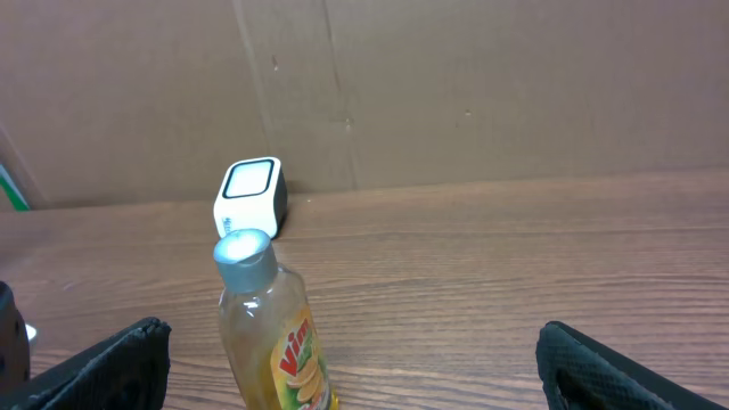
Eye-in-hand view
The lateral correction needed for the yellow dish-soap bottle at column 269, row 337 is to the left.
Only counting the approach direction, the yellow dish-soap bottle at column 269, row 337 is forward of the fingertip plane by 8.9 cm.
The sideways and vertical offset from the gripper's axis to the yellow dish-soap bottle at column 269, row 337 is 5.3 cm to the left and 8.8 cm down.
